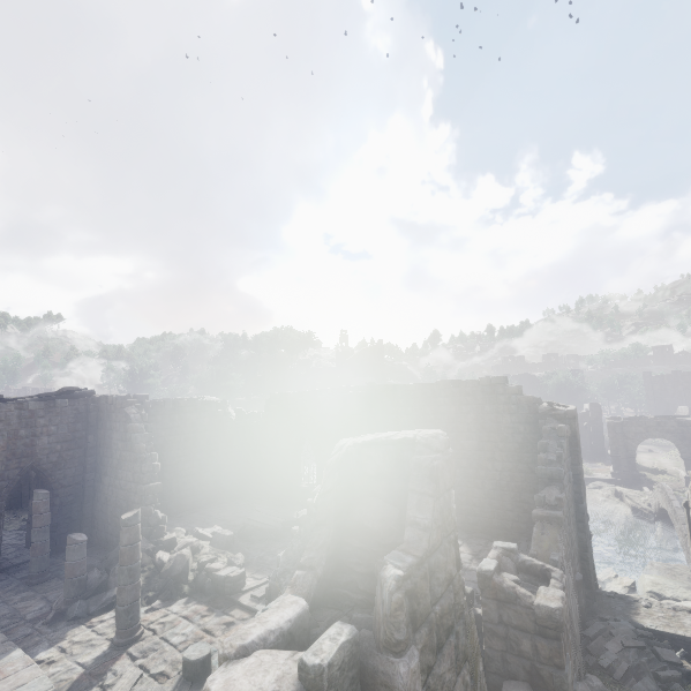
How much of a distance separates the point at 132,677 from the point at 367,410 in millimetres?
14111

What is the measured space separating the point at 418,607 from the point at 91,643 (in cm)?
1221

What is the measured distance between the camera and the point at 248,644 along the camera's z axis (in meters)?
2.28

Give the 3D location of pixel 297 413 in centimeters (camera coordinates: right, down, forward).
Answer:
(-307, 447, 2328)

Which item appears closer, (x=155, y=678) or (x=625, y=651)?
(x=155, y=678)

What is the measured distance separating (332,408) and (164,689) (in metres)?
15.0

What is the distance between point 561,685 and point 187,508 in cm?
2088

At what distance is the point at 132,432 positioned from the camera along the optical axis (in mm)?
15835

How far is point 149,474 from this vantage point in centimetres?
1541

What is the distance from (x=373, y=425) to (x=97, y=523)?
14.1 meters

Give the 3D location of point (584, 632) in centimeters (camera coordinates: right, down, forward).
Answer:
(786, 953, 1193)

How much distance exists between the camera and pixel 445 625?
2.88 m

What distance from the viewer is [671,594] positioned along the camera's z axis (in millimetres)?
17862

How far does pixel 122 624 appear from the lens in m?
9.74

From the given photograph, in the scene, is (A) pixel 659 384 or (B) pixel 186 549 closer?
(B) pixel 186 549

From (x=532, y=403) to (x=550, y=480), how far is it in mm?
3997

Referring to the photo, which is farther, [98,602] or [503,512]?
[503,512]

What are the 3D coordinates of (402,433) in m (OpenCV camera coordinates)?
(0.57, 0.91, 3.70)

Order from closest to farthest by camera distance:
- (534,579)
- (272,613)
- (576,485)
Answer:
1. (272,613)
2. (534,579)
3. (576,485)

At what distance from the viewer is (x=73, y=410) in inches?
702

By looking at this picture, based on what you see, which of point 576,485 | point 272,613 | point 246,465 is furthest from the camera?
point 246,465

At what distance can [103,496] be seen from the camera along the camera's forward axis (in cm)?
1698

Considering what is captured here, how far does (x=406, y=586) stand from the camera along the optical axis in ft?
7.95
